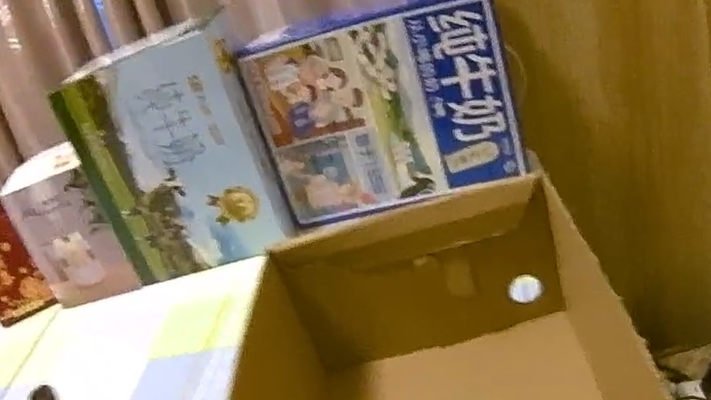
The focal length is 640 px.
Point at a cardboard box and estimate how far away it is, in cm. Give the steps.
Pixel: (390, 106)
Endpoints: (265, 135), (506, 73)
Size in pixels = √((506 - 265)² + (135 - 73)²) = 249 px
Physical size ≈ 26.9 cm
Depth = focal length · physical size / size in pixels = 640 · 26.9 / 249 = 69.1 cm
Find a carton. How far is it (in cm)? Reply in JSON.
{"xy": [48, 199], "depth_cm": 65.0}
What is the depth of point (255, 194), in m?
0.678
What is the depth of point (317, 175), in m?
0.708
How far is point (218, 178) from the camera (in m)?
0.661
